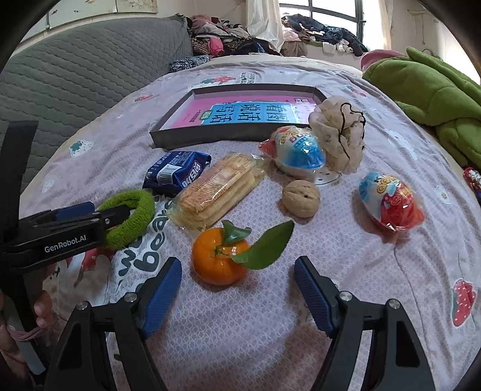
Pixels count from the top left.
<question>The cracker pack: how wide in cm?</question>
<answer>4.3</answer>
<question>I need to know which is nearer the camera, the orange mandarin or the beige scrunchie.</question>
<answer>orange mandarin</answer>
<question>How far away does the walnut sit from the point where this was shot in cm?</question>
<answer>14.2</answer>
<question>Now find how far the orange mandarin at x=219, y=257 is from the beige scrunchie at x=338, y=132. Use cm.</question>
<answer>16.7</answer>
